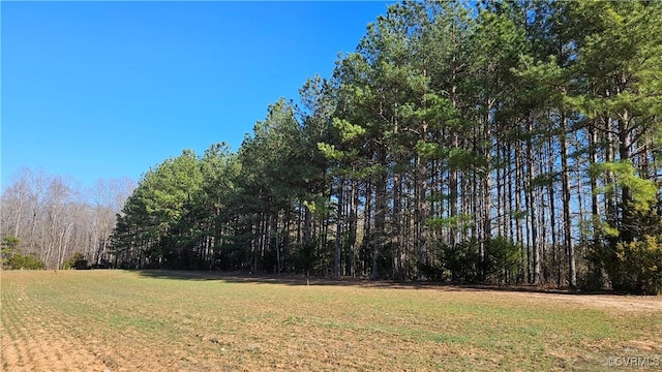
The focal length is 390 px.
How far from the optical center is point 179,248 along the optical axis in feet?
157

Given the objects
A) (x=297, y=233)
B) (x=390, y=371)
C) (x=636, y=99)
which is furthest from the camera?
(x=297, y=233)

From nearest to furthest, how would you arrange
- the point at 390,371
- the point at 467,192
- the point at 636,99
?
the point at 390,371, the point at 636,99, the point at 467,192

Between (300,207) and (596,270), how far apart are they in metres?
23.1

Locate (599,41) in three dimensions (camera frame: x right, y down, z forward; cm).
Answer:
(991, -533, 1445)

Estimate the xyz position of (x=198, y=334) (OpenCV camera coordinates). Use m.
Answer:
(-2.59, 2.89, 7.62)

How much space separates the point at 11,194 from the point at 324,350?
2580 inches

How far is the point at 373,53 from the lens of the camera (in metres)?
24.2

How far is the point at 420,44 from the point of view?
71.4 feet

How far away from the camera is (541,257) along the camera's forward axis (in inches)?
931

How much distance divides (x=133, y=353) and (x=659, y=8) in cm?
1921

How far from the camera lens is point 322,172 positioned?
2850 cm

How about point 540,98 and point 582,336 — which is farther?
point 540,98

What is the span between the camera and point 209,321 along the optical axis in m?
9.16

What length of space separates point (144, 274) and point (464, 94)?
31604mm

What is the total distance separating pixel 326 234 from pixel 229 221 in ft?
61.4

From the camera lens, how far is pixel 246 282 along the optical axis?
25.5m

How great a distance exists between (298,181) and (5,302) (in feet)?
62.2

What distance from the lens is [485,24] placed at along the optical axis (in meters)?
18.8

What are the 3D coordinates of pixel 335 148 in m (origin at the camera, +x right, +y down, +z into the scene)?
(0.31, -2.55, 26.48)

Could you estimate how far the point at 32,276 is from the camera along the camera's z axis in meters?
32.1

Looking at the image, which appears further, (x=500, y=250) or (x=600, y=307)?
(x=500, y=250)

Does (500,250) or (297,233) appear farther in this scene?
(297,233)
